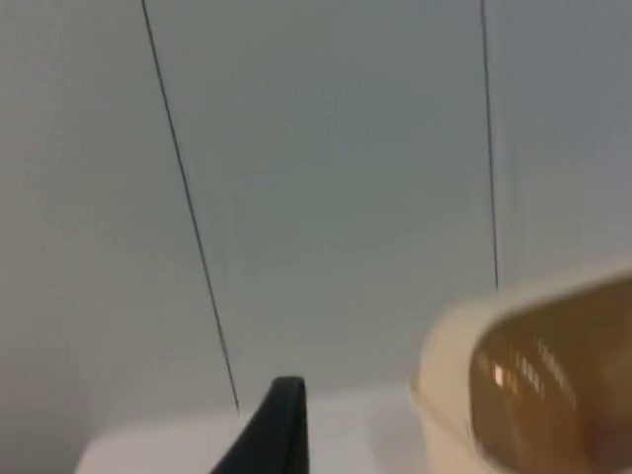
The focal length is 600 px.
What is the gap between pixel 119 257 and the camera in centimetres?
79.3

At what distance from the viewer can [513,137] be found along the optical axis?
79.3cm

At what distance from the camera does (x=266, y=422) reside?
97mm

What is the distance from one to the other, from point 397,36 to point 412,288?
338mm

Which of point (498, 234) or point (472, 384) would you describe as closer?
point (472, 384)

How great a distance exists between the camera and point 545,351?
60.6 centimetres

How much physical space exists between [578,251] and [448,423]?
1.302 feet

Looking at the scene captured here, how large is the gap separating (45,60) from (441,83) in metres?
0.470

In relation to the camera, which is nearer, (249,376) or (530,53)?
(530,53)

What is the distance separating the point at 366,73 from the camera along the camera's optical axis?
0.746 meters

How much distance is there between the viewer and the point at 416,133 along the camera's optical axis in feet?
2.553

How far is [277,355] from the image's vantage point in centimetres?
87.2

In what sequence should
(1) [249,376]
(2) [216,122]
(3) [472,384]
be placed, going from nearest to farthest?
(3) [472,384], (2) [216,122], (1) [249,376]

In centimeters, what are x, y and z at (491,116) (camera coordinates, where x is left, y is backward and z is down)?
(-21.9, -78.0, -16.9)

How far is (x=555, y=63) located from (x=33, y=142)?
648 millimetres

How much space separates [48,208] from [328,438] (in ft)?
1.504

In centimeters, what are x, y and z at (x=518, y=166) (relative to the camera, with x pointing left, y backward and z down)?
(-26.4, -80.8, -10.8)

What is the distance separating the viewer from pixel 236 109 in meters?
0.743

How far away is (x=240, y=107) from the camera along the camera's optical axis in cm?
74.3

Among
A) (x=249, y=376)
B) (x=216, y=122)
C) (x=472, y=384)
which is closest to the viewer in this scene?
(x=472, y=384)

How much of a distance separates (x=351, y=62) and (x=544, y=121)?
26.5cm

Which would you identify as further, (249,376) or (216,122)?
(249,376)

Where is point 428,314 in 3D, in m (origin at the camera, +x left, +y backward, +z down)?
(-0.156, -0.874, 0.096)
